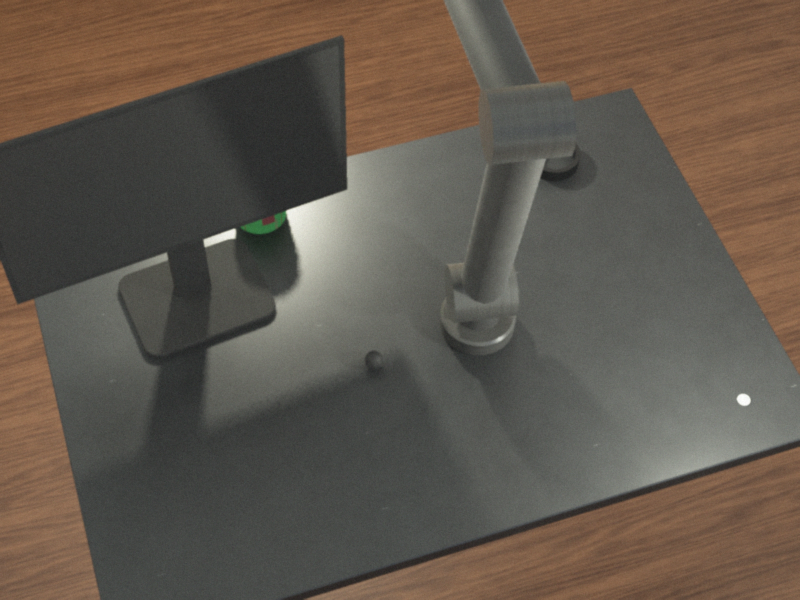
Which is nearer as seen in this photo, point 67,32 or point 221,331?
point 221,331

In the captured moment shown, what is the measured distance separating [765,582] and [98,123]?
1796 millimetres

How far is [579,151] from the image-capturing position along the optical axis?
91.25 inches

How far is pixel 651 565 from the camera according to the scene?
9.378 ft

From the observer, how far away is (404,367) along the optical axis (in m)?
2.093

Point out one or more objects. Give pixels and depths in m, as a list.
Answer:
- monitor (176, 192): 1.929 m

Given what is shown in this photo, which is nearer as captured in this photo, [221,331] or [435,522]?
[435,522]

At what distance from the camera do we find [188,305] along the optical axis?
84.20 inches

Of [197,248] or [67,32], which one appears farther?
[67,32]

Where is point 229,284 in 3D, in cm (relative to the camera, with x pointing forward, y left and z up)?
(216.3, 27.4, 2.5)

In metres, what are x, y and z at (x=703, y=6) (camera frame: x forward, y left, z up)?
(3.824, -0.863, 0.835)

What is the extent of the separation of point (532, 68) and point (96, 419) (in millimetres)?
871

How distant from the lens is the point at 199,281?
2136mm

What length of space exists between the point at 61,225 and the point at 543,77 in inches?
80.32

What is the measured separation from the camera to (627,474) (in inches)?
78.54

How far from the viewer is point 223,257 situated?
2.193 m

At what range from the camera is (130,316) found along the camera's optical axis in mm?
2126

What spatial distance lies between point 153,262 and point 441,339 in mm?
490
